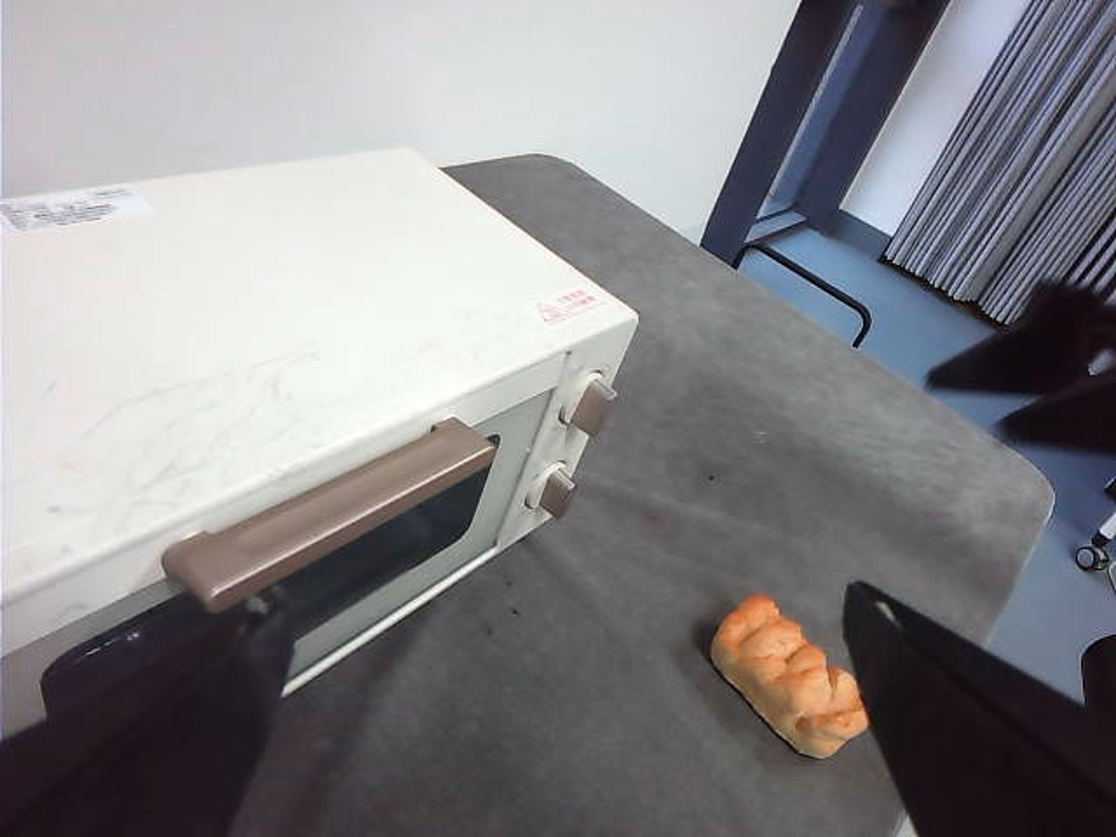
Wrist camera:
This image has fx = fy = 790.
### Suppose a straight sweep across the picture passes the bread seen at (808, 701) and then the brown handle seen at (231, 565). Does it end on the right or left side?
left

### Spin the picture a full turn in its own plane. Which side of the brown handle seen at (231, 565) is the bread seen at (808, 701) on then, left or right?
right

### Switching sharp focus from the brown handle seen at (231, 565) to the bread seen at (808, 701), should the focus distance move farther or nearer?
farther

